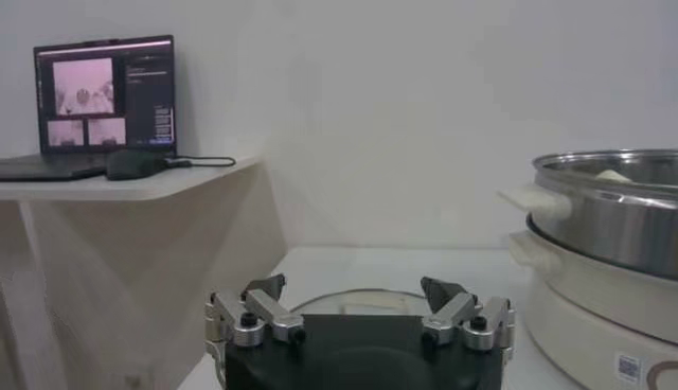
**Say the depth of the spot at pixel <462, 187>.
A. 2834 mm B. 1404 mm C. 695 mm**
C

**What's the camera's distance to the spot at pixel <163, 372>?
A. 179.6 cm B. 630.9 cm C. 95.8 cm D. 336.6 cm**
C

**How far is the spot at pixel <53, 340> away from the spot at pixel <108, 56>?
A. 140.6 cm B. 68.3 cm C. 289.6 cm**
B

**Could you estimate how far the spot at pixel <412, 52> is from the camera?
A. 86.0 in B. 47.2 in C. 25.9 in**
C

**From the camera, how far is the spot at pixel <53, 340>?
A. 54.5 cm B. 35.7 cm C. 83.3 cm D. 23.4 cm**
C

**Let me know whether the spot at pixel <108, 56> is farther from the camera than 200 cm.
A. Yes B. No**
B

